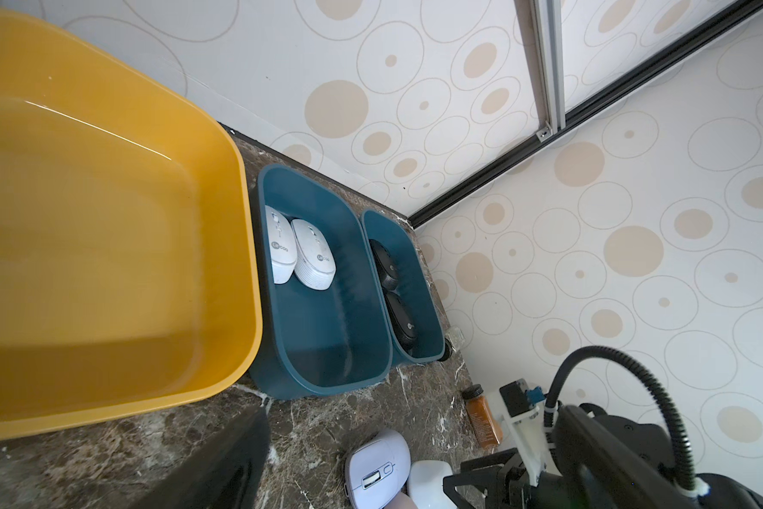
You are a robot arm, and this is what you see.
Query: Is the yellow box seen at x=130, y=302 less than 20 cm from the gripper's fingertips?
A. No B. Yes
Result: A
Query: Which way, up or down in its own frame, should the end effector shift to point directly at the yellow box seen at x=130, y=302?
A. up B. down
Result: B
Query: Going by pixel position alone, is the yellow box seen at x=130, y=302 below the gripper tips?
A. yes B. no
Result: B
